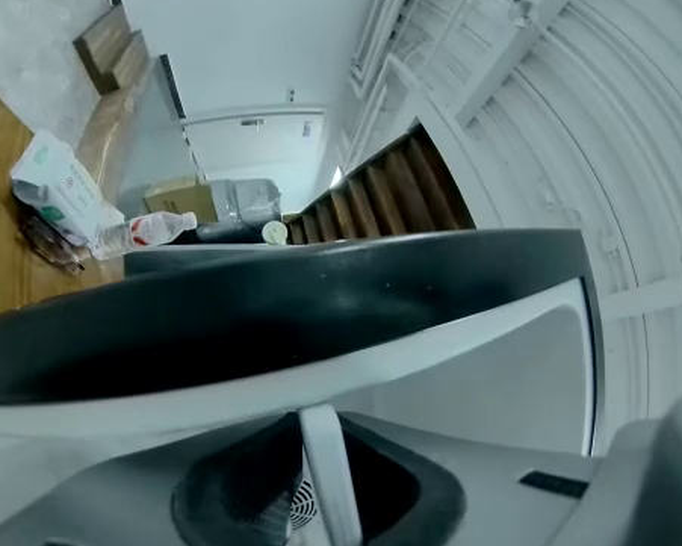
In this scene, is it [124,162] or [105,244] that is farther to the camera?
[124,162]

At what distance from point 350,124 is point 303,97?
2.741ft

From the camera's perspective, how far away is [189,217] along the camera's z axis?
395 millimetres

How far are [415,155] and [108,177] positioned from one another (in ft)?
8.228

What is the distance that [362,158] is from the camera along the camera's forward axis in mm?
3159

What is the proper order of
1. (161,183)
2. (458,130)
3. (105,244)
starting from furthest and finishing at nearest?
1. (458,130)
2. (161,183)
3. (105,244)

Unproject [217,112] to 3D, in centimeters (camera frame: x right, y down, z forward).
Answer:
(-154.4, -220.2, 249.7)

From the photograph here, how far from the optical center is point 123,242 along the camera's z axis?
0.324 m

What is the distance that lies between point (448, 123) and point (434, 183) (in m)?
0.544

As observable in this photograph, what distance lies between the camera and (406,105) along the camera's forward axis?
2.100 m

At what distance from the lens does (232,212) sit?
1.967 m

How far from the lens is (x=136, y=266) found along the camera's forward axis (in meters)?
0.997

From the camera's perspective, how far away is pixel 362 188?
266.4 centimetres

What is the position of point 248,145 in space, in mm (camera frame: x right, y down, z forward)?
(-1366, -2030, 3212)

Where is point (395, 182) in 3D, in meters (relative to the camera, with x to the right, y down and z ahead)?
(0.586, -0.966, 2.403)

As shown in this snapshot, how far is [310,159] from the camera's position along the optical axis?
13.040 ft

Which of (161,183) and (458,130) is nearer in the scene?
(161,183)

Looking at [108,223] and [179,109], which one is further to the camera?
[179,109]

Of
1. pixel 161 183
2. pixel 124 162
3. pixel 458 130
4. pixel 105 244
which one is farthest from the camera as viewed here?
pixel 458 130

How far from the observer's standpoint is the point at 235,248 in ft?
3.295

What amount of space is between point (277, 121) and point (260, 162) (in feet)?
2.736

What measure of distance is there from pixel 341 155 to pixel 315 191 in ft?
4.417

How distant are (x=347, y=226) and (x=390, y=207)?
0.572 m
